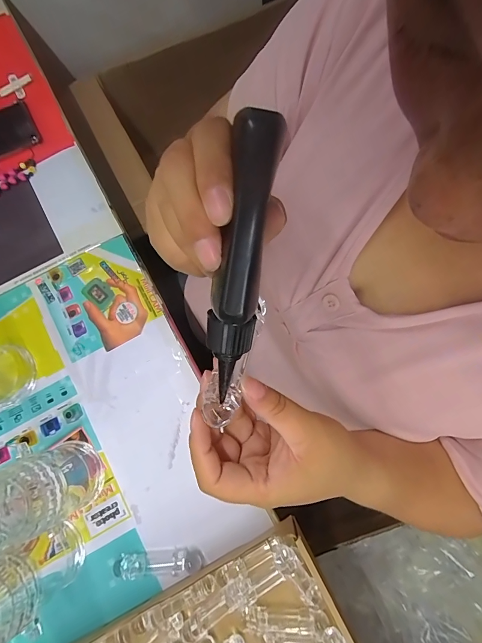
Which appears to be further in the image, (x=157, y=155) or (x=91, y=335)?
(x=157, y=155)

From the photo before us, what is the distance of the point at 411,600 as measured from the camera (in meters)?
0.556

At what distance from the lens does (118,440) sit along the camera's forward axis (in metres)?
0.420

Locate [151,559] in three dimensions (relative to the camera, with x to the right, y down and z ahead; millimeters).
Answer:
(-103, 272, 388)

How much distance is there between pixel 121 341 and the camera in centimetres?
44.4

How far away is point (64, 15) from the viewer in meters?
0.703

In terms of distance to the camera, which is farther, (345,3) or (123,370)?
(123,370)

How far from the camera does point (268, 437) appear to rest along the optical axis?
0.243 metres

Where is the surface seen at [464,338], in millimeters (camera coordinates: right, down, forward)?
(145, 11, 220)

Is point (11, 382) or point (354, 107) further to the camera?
point (11, 382)

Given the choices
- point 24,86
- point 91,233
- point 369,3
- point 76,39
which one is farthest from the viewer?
point 76,39

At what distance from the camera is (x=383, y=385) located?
26.9cm

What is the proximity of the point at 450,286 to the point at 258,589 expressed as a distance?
1.188 ft

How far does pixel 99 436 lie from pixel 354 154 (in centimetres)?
40.7

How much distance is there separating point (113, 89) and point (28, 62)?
0.195 metres

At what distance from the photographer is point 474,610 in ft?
1.830

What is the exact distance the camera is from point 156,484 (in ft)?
1.340

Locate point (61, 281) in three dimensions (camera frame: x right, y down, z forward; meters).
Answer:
(-0.244, -0.054, 0.460)

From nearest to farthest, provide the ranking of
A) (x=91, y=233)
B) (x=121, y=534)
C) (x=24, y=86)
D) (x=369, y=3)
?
(x=369, y=3)
(x=121, y=534)
(x=91, y=233)
(x=24, y=86)

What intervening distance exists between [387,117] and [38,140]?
49.9 cm

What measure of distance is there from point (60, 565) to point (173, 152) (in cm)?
47.3

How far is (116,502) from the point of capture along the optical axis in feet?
1.332

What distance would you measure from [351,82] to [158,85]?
0.673 m
